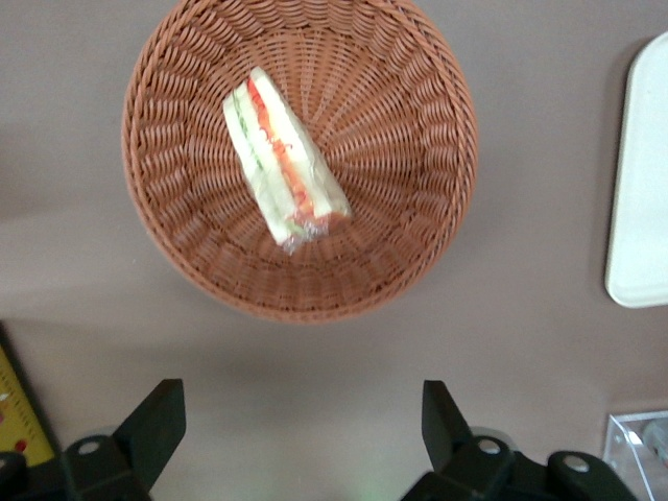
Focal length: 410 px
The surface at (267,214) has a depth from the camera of 28.4 centimetres.
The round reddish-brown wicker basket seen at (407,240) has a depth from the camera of 38.5 centimetres.
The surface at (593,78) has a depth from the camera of 36.2 centimetres.
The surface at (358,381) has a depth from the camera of 48.1 centimetres.
